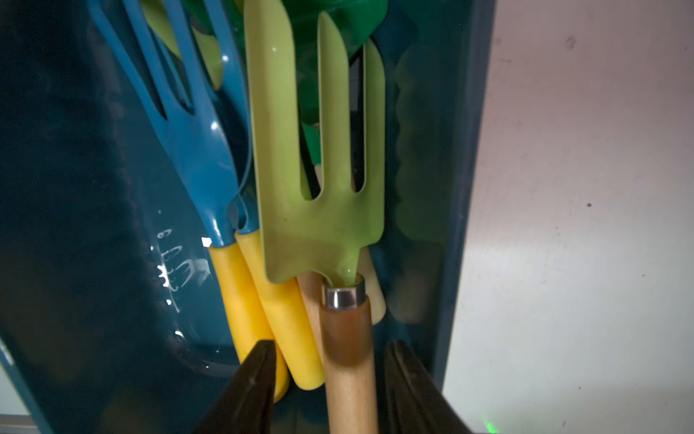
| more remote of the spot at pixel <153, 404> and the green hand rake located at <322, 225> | spot at pixel <153, 404> |
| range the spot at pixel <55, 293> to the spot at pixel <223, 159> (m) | 0.098 |
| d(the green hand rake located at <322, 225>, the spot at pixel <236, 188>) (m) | 0.040 |
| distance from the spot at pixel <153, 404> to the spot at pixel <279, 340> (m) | 0.080 |
